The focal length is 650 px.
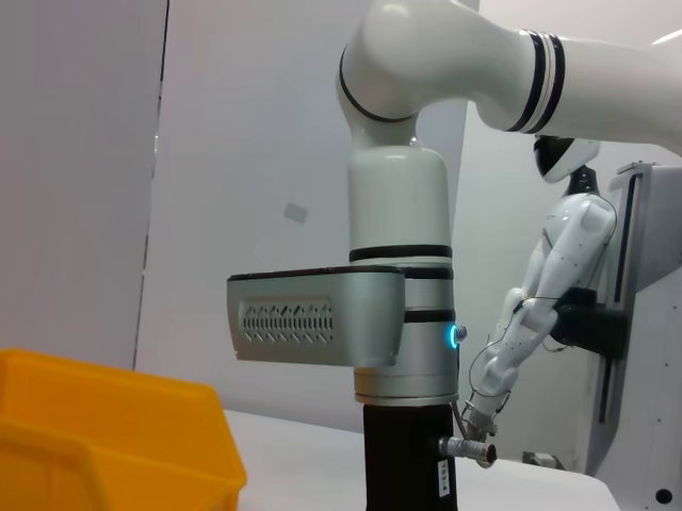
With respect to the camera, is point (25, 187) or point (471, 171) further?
point (471, 171)

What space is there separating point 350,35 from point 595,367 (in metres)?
1.606

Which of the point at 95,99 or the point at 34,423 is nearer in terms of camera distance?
the point at 34,423

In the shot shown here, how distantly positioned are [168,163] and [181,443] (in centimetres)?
49.4

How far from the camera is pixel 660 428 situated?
1.930m

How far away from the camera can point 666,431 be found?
192.6 cm

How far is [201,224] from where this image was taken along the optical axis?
881 mm

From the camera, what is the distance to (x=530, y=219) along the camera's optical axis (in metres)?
2.552

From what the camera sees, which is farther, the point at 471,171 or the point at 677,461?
the point at 471,171

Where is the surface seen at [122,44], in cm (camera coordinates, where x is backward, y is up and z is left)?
(-79.2, 26.0, 25.6)

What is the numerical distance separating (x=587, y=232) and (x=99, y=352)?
4.942 ft

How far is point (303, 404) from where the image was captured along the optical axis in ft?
2.847

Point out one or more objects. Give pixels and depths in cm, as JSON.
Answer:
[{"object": "bin", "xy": [107, 435], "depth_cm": 49.9}]

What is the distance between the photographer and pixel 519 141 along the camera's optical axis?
2.543 metres

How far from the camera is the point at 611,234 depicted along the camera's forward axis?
1.922m

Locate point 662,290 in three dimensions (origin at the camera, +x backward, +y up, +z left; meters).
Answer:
(-1.912, -0.093, -0.956)

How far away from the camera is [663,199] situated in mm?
1922

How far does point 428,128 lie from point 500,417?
193.3 centimetres
